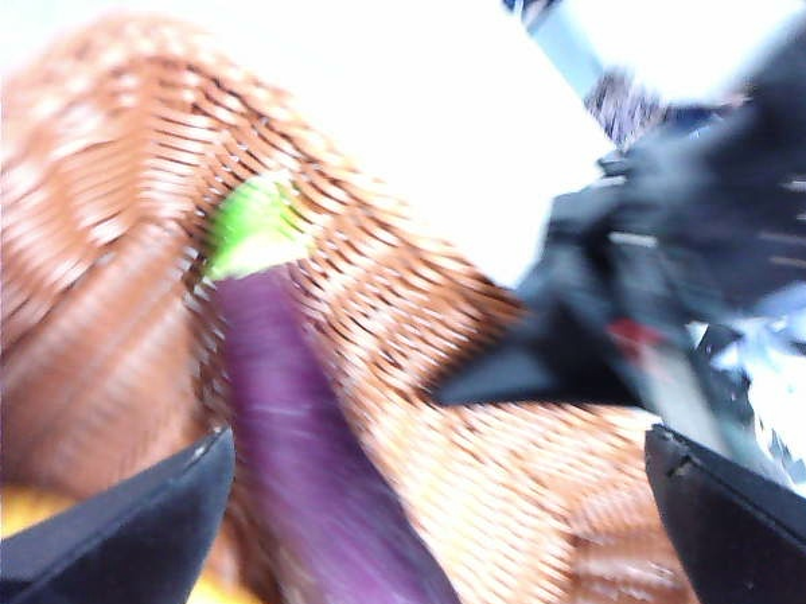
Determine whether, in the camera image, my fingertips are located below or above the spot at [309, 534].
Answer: Above
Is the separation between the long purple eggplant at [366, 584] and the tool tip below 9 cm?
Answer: Yes
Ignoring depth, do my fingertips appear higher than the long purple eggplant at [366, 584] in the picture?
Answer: Yes
